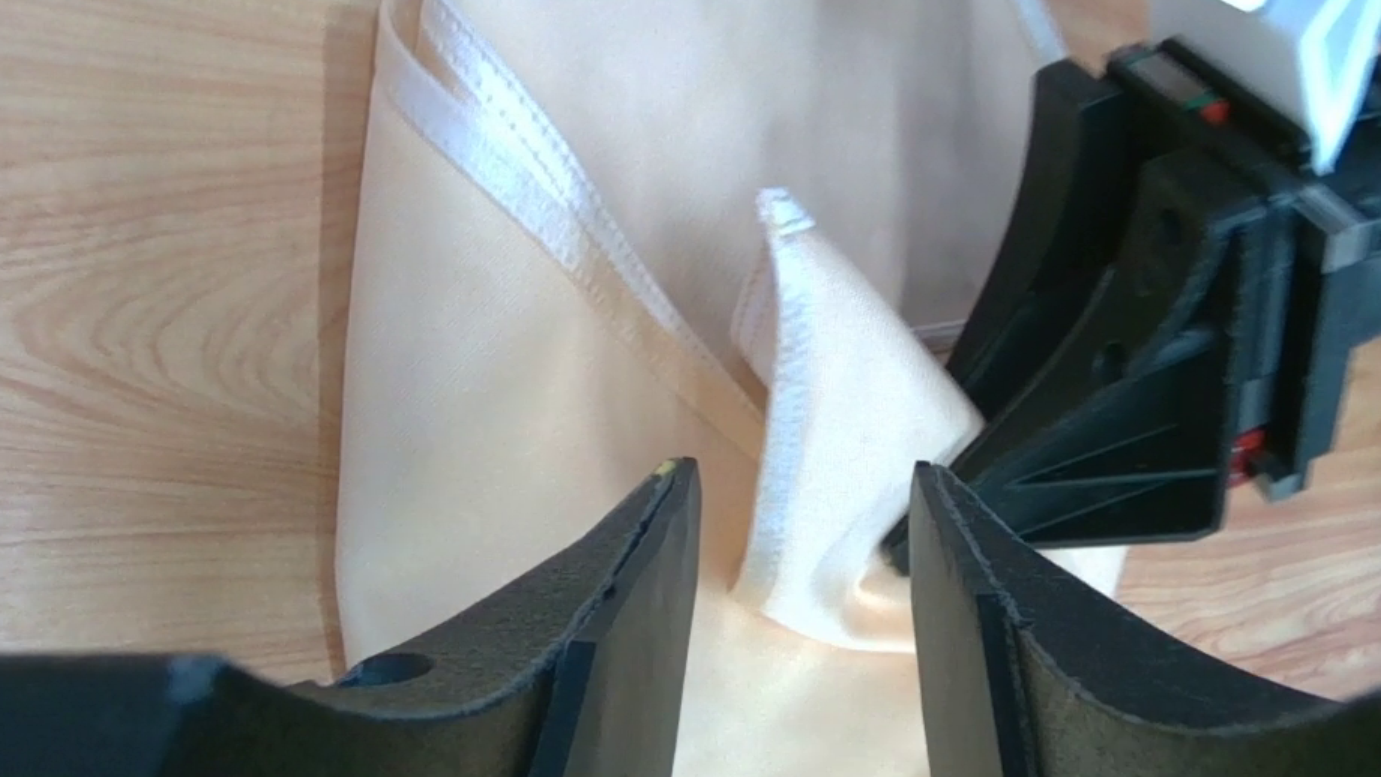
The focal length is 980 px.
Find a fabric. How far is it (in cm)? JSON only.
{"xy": [712, 50], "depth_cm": 23.8}
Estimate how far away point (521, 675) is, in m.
0.070
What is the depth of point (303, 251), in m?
0.180
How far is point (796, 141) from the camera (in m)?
0.254
